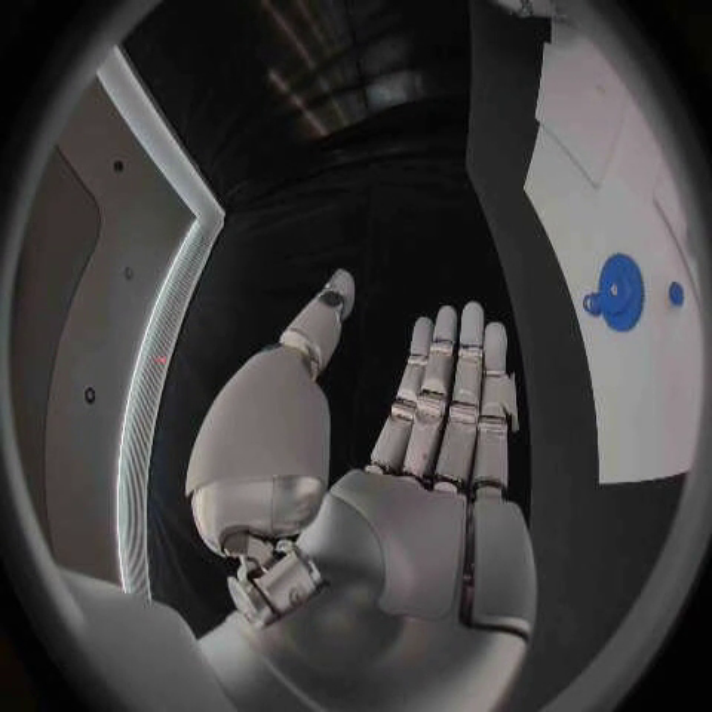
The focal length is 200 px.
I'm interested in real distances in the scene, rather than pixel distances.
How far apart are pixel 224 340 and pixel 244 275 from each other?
12.73 inches

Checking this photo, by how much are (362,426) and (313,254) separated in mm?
653

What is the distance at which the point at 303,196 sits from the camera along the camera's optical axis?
1071mm

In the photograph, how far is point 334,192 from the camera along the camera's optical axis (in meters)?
0.99

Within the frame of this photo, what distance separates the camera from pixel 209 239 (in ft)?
4.21

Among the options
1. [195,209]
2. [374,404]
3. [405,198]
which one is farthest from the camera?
[195,209]

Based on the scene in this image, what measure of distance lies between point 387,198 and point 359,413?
806mm

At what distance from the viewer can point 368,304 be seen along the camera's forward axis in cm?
71.6

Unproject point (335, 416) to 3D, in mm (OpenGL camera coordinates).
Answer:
(-73, -148, -624)

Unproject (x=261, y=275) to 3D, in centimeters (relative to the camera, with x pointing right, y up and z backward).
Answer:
(-50.4, 34.0, -94.8)

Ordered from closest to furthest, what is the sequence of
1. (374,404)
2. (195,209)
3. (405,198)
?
(374,404)
(405,198)
(195,209)

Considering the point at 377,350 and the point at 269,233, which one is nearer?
the point at 377,350

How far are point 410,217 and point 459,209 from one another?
222mm

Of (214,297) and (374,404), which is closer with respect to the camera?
(374,404)

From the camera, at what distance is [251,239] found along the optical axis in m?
1.10

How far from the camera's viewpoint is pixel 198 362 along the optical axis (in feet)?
3.00

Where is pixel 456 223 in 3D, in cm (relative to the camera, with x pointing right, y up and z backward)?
(40.2, 44.6, -71.9)

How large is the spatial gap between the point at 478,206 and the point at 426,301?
47.3 centimetres

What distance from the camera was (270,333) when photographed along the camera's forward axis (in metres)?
0.81

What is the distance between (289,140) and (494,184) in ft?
4.10

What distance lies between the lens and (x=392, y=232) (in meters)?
0.79

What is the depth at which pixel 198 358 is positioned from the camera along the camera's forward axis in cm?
92.7
